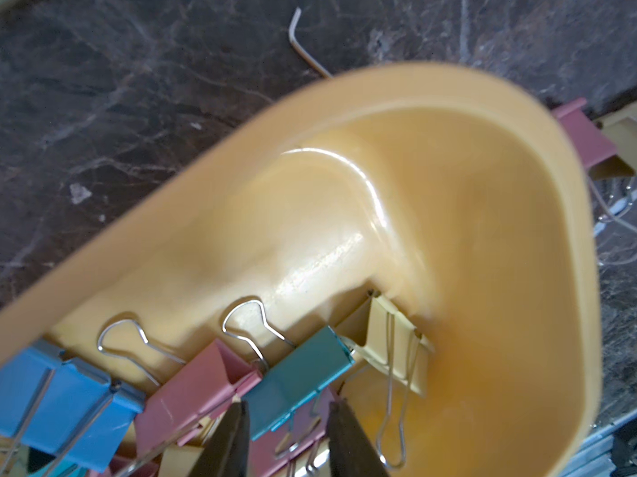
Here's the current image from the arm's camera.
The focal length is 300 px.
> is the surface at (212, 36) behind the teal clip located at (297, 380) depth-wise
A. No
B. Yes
A
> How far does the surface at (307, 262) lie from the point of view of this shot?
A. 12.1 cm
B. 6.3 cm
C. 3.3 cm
A
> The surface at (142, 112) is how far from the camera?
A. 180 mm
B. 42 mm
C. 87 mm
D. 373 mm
C
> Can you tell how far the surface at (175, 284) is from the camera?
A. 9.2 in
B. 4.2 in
B
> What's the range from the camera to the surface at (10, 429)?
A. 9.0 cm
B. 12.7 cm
A
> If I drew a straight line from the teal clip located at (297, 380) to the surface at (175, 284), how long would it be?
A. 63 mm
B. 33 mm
A
